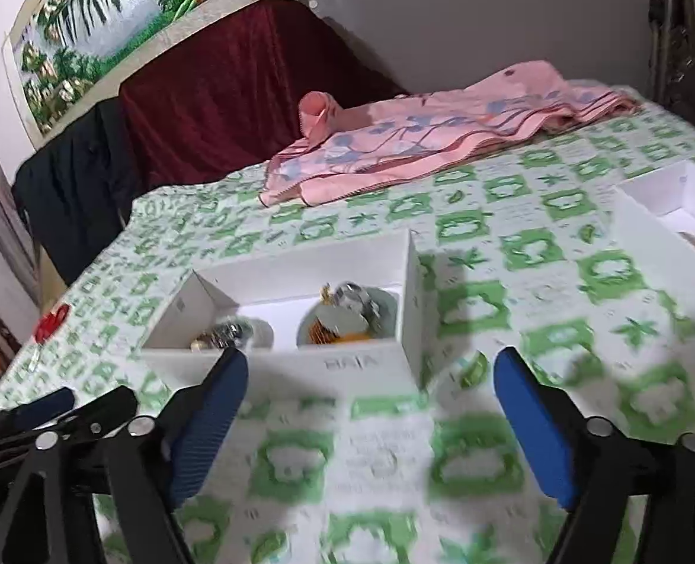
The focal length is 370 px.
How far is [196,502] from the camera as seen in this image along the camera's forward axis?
16.6cm

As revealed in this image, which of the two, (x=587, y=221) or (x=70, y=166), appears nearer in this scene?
(x=587, y=221)

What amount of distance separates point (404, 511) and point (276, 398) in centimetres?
10.5

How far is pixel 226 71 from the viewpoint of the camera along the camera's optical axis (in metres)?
0.53

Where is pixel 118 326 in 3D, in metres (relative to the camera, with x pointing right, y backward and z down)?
(-0.258, -0.351, 0.054)

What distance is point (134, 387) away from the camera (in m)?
0.26

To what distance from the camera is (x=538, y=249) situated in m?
0.23

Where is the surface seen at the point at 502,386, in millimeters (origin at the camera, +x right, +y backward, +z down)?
(44, -96, 31)

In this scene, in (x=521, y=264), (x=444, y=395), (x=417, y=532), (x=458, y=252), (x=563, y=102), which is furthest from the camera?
(x=563, y=102)

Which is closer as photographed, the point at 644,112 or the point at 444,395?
the point at 444,395

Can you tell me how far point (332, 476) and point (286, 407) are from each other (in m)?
0.06

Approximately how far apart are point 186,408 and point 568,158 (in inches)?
15.22

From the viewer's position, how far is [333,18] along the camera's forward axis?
24.08 inches

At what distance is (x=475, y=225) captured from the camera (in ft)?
0.92

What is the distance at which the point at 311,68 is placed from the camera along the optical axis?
54.7 cm

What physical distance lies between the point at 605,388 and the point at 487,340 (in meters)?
0.07

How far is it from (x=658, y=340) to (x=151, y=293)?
46.3 cm

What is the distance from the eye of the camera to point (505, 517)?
0.383ft

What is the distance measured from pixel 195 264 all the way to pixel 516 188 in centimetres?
35.0

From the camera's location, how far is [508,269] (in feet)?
0.75

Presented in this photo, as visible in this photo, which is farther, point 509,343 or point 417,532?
point 509,343

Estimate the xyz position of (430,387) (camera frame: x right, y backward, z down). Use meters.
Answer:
(0.043, -0.183, 0.056)

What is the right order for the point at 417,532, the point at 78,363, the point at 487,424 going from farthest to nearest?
the point at 78,363 > the point at 487,424 > the point at 417,532
